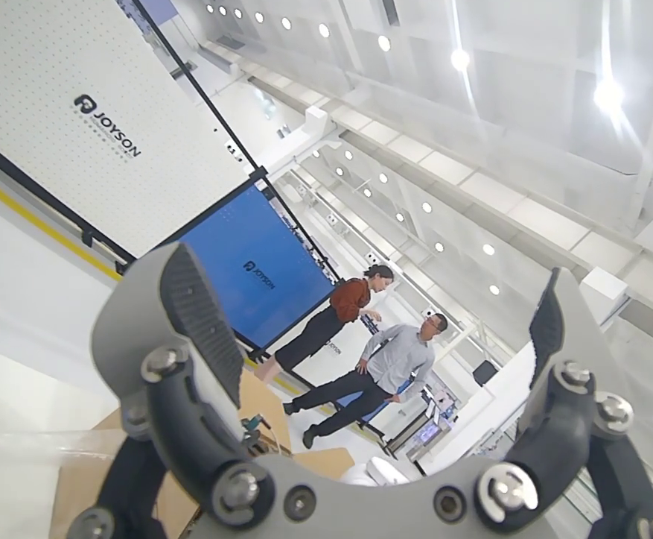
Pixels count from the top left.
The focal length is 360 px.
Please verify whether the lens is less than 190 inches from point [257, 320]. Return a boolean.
true
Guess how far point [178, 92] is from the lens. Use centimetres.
210.0 centimetres
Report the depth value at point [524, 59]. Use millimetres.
6296 millimetres
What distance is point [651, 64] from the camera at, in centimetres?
464.8 centimetres
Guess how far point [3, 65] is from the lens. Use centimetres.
170.8 centimetres
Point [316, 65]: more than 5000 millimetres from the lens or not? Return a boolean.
true
